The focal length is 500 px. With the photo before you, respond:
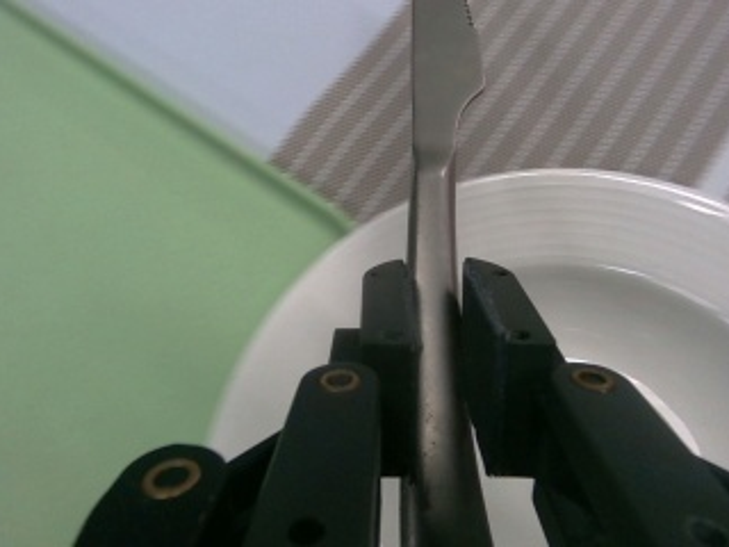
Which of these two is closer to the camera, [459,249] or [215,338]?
[459,249]

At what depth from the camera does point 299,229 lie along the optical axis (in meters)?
0.206

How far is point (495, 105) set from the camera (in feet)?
0.684

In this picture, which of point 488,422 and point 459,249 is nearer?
point 488,422

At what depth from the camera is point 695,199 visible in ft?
0.477

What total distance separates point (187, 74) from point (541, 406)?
23.3 cm

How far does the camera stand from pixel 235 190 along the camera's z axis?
0.217 metres

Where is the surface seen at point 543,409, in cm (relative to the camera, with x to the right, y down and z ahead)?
(2.6, 2.0, 7.1)

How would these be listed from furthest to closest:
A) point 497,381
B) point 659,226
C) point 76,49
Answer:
point 76,49
point 659,226
point 497,381

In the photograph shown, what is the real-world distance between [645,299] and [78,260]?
22.4 centimetres

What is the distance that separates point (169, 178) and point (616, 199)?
0.598 feet

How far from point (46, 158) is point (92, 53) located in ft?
0.197

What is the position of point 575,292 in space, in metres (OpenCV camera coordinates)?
(0.069, 0.006, 0.159)

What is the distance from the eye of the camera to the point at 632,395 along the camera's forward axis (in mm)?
66

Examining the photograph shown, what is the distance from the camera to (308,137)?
0.218 m

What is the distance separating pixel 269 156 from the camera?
21.8 cm

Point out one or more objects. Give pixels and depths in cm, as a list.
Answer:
- knife (436, 229): 12.5 cm
- placemat (616, 94): 20.0 cm
- plate (707, 299): 14.3 cm

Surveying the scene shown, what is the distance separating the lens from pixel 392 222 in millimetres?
162
